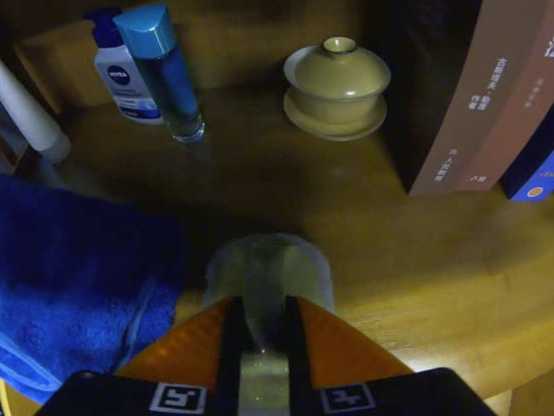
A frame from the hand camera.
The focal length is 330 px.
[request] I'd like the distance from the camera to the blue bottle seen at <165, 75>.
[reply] It's 20 centimeters away.
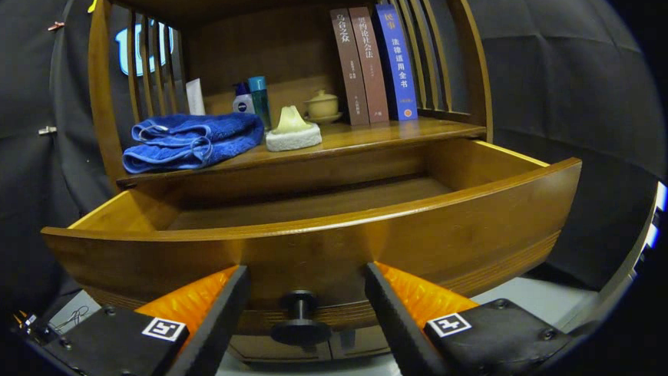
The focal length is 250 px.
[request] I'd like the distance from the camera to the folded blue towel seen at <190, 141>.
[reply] It's 28 centimeters away.
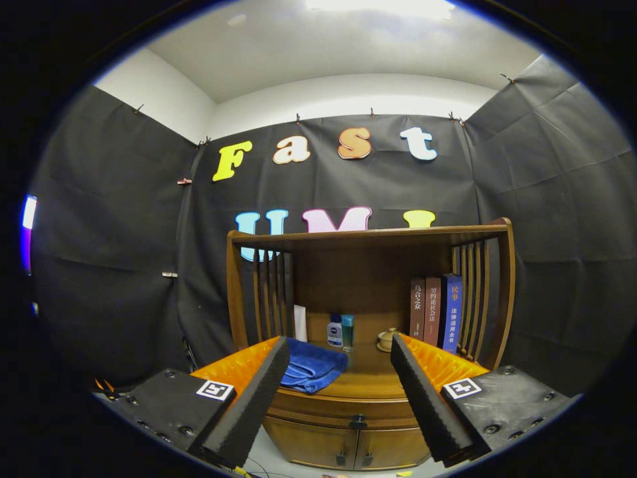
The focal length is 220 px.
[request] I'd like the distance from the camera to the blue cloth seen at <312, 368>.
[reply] It's 39 centimeters away.
